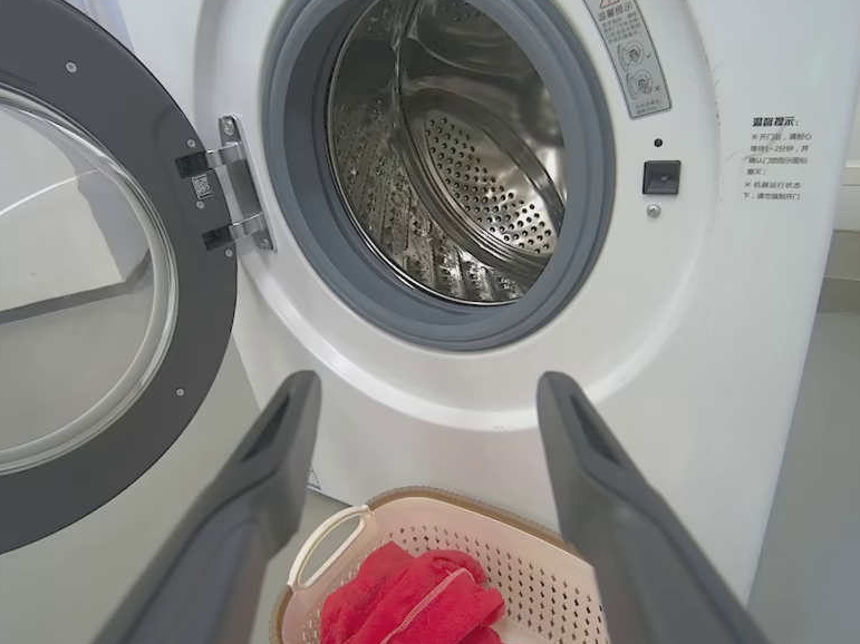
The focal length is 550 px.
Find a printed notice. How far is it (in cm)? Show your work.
Pixel: (775, 164)
Opposite edges: (771, 201), (782, 116)
Size in pixels = sqrt((782 - 771)^2 + (201 - 116)^2) = 86 px
Actual size ≈ 4.5 cm
Distance from the camera = focal length * actual size / size in pixels = 550 * 4.5 / 86 = 28.8 cm
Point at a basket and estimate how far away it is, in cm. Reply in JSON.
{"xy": [418, 518], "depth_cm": 55.9}
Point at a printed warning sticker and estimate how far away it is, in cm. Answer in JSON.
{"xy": [612, 6], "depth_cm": 31.0}
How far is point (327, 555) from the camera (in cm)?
51.1
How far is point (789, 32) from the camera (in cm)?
26.1
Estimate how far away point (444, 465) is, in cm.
55.5
